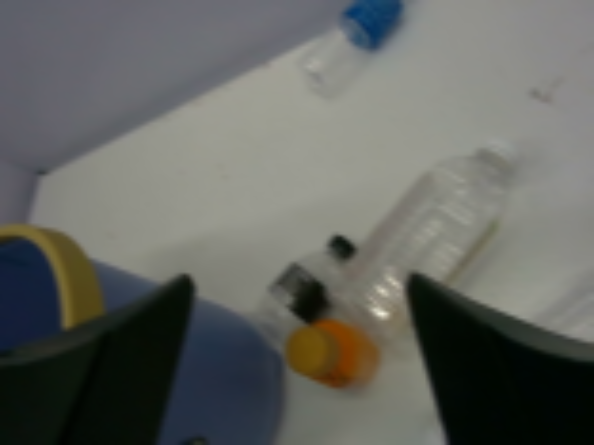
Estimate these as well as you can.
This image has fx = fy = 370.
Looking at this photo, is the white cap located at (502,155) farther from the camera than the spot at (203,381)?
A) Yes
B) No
A)
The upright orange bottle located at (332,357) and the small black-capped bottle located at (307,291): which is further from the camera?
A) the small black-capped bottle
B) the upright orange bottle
A)
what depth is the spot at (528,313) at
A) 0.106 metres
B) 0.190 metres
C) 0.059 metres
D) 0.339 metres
D)
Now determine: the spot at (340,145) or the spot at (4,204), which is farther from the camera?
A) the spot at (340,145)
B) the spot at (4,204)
B)
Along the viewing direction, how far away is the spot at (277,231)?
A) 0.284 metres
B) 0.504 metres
B)
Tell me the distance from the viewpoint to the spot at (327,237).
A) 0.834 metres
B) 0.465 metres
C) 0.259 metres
B)
